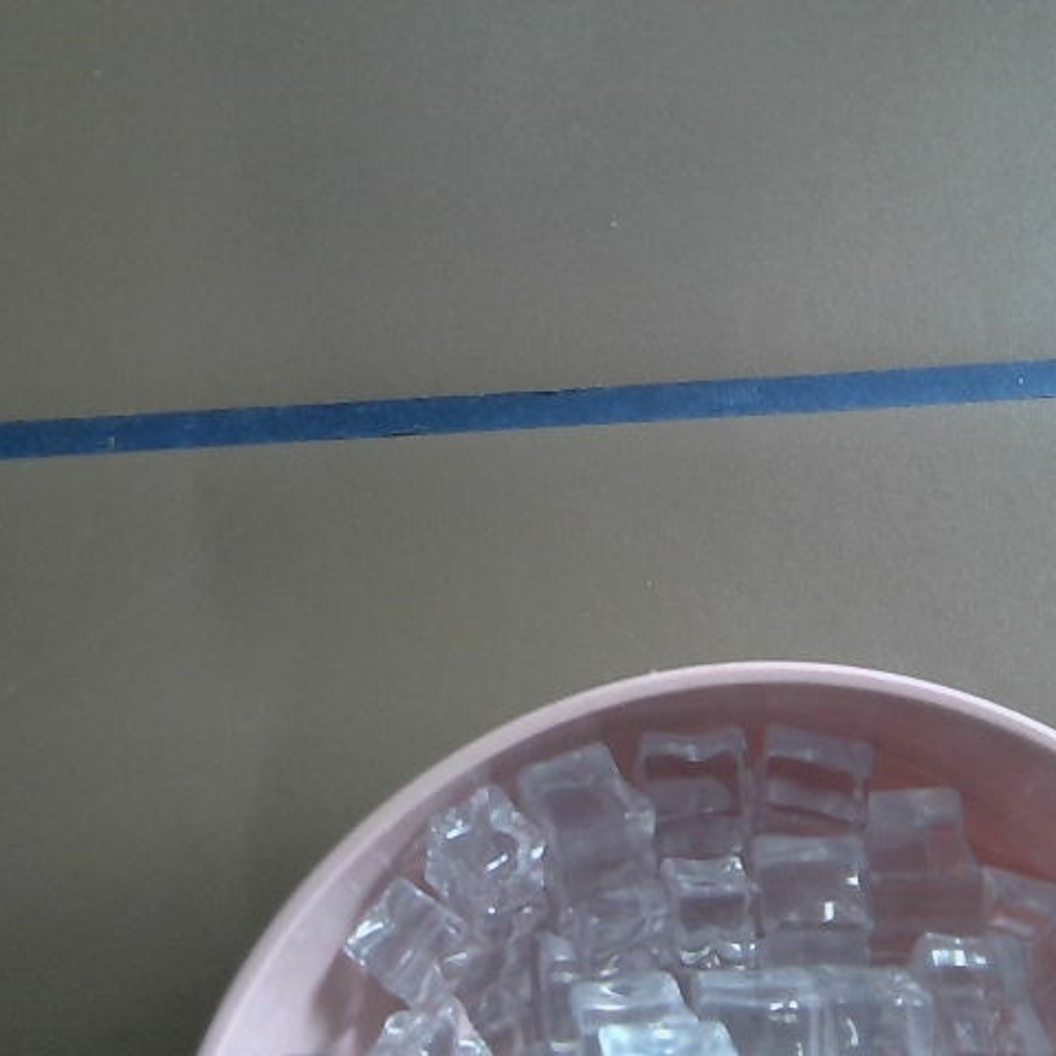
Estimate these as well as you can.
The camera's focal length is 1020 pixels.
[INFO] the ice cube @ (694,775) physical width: 22 mm
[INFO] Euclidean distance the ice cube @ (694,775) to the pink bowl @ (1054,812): 70 mm
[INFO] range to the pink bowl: 195 mm
